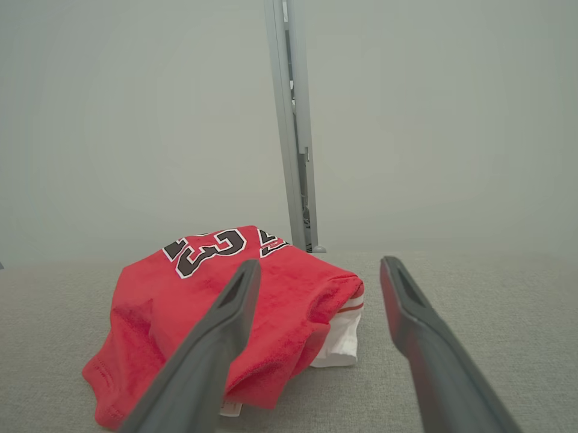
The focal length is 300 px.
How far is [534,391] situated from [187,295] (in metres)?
0.297

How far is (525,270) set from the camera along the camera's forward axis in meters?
0.373

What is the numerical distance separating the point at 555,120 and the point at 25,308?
1000 mm

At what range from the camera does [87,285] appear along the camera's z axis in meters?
0.451

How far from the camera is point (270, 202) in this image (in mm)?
767

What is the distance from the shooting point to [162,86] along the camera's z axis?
0.714 metres

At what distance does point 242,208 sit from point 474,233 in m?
0.593

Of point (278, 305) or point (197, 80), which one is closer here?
point (278, 305)

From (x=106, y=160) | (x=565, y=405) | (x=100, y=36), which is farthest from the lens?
(x=106, y=160)

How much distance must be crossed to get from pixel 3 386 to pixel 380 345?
1.151 feet

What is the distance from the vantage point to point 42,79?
0.749 metres

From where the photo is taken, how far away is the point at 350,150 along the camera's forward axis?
70.2 centimetres

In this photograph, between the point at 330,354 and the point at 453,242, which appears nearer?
the point at 330,354

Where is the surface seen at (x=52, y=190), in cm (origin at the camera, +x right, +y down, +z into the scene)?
(-63.2, -6.8, 84.7)

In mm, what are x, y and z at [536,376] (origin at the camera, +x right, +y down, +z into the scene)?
(202, 130, 212)

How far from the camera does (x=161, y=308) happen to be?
25.1cm

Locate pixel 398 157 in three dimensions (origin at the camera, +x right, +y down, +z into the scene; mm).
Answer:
(257, -137, 686)

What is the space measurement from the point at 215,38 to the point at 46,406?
67.9 centimetres

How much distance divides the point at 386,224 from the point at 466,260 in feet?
1.093

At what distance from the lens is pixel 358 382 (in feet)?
0.751

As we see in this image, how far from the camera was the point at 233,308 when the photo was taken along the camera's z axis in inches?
3.21

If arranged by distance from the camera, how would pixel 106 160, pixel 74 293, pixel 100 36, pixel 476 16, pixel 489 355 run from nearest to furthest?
1. pixel 489 355
2. pixel 74 293
3. pixel 476 16
4. pixel 100 36
5. pixel 106 160

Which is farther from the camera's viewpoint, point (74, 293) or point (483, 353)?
point (74, 293)
